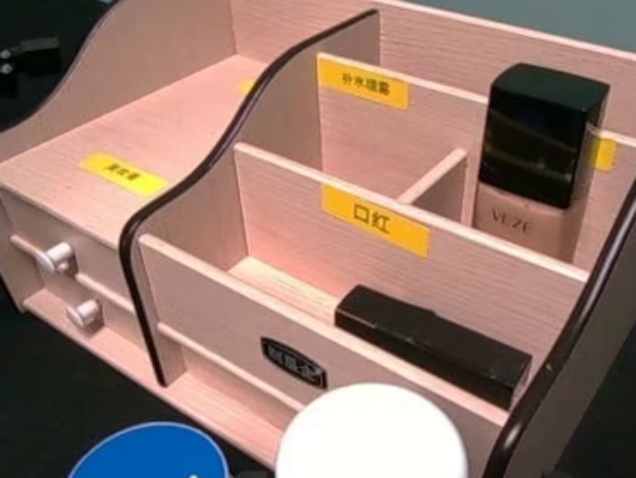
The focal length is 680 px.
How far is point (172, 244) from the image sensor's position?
0.942 feet

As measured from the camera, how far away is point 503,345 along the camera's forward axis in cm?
24.7

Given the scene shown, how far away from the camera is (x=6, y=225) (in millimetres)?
348

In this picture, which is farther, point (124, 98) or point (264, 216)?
point (124, 98)

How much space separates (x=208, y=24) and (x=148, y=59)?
0.150ft

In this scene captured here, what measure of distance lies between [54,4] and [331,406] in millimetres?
785

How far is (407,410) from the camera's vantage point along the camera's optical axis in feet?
0.418

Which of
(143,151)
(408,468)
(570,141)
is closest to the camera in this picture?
(408,468)

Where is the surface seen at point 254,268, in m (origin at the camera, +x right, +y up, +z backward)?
(-0.029, -0.014, -0.323)

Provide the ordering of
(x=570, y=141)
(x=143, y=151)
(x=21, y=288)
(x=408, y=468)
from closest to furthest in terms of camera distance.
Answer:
1. (x=408, y=468)
2. (x=570, y=141)
3. (x=143, y=151)
4. (x=21, y=288)

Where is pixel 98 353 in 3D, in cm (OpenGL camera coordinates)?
(-10.8, -5.8, -34.2)

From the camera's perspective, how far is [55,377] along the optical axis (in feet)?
1.095

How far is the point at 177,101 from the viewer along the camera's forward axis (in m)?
0.382

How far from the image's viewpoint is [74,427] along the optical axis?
0.309 metres

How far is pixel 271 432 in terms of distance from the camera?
0.292 metres

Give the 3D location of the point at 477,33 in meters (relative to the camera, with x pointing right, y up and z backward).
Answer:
(0.076, 0.097, -0.320)

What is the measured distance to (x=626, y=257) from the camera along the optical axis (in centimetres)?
22.0

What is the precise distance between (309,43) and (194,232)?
0.102 meters

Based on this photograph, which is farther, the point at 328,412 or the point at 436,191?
the point at 436,191

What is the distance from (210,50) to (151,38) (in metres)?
0.044

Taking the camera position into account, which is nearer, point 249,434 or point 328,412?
point 328,412

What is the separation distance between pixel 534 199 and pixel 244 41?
9.48 inches

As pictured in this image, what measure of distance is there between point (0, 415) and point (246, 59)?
0.244 m
